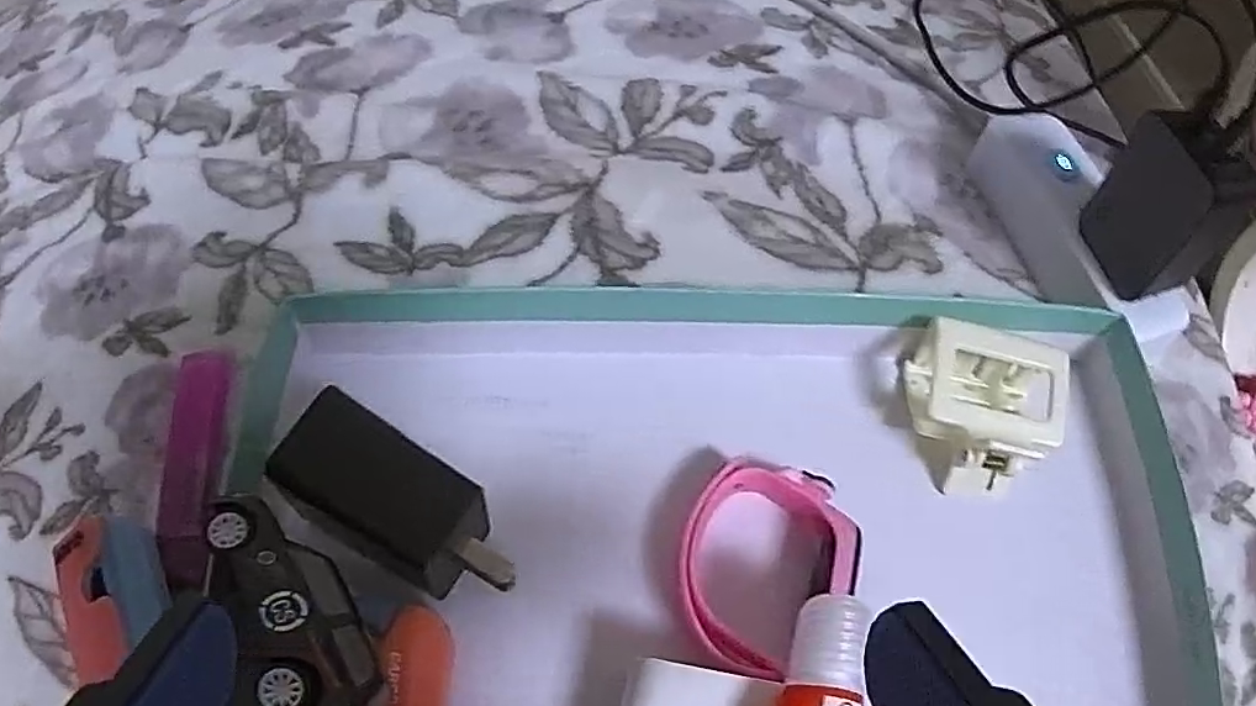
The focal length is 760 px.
Operator: Is the black adapter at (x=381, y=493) narrow enough to fit in a gripper that opens to 2 centimeters? Reply YES or NO.
Robot: NO.
Operator: which way must the black adapter travel sideways to end up centred in the photo?
Robot: right
Operator: which direction does the black toy car have to move sideways to be centered in the pic?
Robot: right
